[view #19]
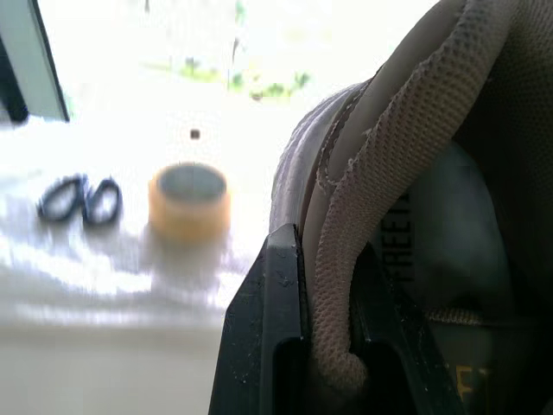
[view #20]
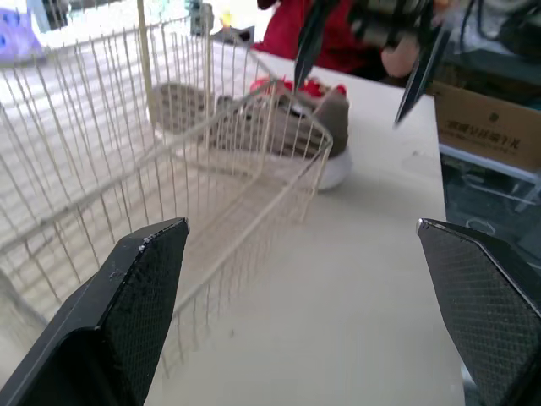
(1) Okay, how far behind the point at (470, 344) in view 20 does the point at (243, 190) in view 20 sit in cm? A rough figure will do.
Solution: about 33 centimeters
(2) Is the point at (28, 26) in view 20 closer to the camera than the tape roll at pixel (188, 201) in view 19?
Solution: no
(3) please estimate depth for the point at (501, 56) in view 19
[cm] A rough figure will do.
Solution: about 7 centimeters
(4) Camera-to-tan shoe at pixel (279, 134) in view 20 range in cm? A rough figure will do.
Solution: about 39 centimeters
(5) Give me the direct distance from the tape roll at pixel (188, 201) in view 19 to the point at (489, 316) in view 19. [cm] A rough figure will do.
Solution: about 32 centimeters
